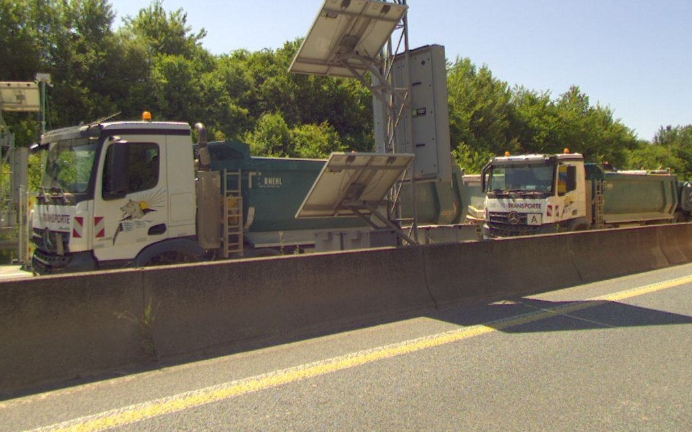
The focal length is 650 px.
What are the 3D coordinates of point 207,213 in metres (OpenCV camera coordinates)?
(-2.23, -0.03, 10.27)

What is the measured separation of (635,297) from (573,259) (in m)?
1.96

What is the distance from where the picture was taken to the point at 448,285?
8725 mm

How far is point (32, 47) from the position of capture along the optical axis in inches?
1278

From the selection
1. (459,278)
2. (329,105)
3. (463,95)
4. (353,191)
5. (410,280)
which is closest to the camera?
(410,280)

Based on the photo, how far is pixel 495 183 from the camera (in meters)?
19.2

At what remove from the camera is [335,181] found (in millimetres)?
9427

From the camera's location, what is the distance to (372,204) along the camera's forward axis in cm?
1012

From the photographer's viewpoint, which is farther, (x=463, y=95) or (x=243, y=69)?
(x=463, y=95)

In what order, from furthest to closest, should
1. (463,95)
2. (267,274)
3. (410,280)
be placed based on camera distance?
(463,95), (410,280), (267,274)

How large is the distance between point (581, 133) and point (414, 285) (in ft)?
214

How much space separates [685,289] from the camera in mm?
10299

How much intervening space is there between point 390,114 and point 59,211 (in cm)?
531

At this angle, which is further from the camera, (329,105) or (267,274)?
(329,105)

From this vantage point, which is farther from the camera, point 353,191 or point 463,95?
point 463,95

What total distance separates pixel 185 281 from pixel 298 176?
5.64m

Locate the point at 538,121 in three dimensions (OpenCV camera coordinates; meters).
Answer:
(18.24, -8.79, 63.09)

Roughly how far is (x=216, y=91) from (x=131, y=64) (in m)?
5.38

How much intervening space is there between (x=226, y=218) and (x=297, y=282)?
14.4ft

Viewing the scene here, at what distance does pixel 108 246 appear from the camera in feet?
29.9

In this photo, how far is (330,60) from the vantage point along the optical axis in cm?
985

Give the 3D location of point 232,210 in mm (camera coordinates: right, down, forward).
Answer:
(-1926, -86, 10762)

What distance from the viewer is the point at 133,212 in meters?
9.30
